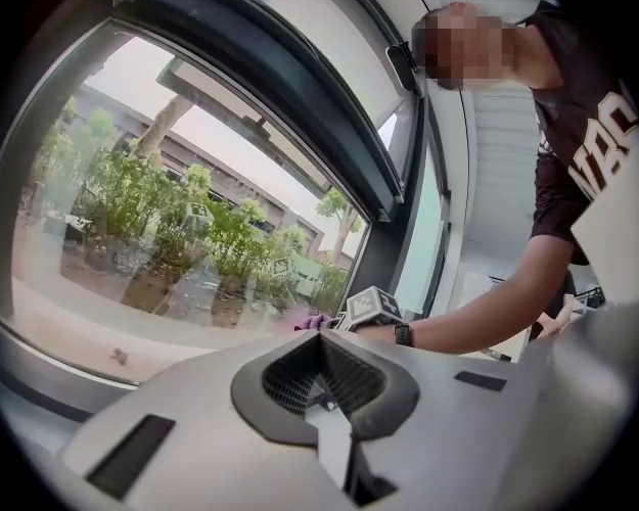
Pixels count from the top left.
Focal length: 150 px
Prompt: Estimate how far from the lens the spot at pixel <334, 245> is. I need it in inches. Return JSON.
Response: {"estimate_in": 16.5}

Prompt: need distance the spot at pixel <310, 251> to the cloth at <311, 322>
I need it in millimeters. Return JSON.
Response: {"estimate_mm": 177}

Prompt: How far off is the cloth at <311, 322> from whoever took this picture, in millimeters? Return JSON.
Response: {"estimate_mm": 369}

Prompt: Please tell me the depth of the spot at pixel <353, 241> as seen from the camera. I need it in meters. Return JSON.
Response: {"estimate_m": 0.463}

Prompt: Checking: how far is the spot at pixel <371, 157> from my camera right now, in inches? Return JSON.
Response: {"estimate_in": 12.2}

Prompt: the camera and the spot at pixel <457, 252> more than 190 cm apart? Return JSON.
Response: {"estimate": true}

